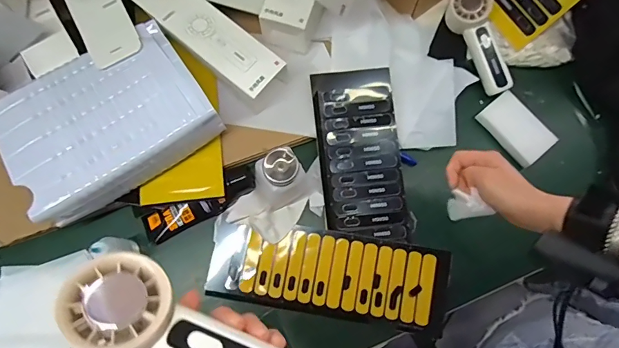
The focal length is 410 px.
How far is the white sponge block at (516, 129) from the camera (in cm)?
59.5
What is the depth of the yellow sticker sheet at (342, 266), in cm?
55.0
